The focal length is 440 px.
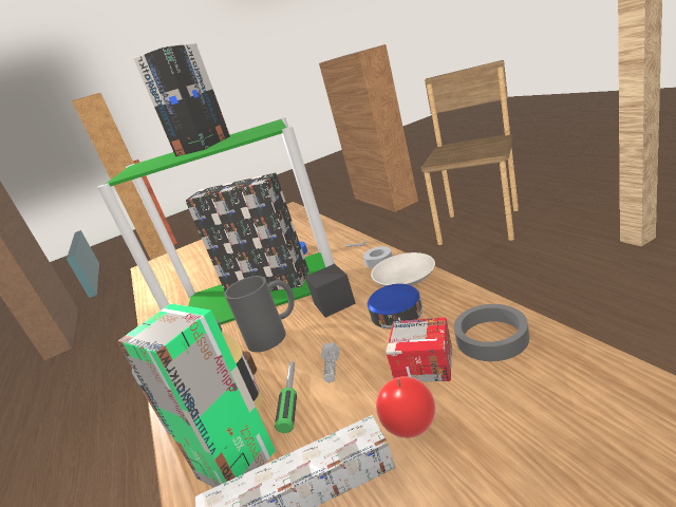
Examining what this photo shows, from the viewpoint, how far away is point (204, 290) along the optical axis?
99.7cm

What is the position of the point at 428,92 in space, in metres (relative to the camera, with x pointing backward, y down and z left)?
(-2.504, -0.912, -0.512)

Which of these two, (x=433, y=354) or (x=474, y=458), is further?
(x=433, y=354)

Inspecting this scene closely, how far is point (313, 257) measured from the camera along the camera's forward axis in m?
1.002

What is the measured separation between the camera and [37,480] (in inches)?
65.51

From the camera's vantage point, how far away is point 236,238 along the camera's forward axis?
2.826 ft

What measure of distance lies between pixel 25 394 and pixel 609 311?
2.725m

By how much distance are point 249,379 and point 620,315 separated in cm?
153.9

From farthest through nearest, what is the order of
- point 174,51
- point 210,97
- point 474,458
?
1. point 210,97
2. point 174,51
3. point 474,458

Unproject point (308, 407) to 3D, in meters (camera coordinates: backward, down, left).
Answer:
(-0.581, 0.202, 0.038)

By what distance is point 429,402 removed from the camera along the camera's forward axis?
47.5 centimetres

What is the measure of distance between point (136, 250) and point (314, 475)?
507 millimetres

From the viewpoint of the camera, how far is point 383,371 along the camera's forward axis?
23.80 inches

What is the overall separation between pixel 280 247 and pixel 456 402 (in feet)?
1.495

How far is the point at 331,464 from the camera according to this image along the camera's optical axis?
1.454ft

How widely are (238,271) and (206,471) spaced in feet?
1.506

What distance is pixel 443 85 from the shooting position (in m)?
2.464

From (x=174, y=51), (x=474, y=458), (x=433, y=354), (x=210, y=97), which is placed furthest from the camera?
(x=210, y=97)

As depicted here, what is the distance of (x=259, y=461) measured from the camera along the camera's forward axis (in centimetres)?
50.8

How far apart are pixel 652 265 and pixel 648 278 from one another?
0.337ft

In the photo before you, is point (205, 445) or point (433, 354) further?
point (433, 354)

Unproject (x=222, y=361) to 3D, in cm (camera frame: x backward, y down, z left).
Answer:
(-46.1, 11.3, 12.1)

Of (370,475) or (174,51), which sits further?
(174,51)
